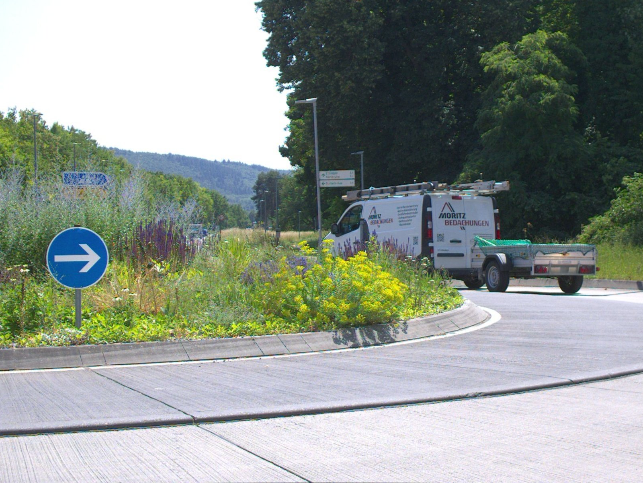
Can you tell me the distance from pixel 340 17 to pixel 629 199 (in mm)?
14397

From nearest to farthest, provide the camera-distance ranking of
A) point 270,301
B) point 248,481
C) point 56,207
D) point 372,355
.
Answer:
1. point 248,481
2. point 372,355
3. point 270,301
4. point 56,207

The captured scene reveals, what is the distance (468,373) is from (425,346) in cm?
239

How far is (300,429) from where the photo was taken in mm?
9119

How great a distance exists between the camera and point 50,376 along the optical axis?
11574mm

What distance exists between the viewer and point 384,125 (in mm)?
62865

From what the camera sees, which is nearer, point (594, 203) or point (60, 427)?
point (60, 427)

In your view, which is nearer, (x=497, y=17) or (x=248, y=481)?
(x=248, y=481)

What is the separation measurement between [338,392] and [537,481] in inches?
121

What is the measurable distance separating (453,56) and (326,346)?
4814cm

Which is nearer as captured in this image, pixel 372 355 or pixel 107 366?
pixel 107 366

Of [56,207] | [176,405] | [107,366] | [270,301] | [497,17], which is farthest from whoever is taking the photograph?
[497,17]

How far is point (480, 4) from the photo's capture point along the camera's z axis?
58.9 metres

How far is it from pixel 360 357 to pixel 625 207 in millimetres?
32382

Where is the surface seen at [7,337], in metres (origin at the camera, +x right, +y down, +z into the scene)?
(-2.85, 0.86, 12.47)

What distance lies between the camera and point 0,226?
1659 cm

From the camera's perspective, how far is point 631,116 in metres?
58.0

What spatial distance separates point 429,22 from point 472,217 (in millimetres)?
39234

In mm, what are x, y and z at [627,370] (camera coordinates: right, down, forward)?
(2634, 1106, 11887)

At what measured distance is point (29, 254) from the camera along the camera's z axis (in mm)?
16928

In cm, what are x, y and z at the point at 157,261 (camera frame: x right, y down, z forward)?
(-169, 20, 1420)

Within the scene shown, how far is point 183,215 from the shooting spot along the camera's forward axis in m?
20.6

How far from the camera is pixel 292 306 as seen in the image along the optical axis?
14.2 metres
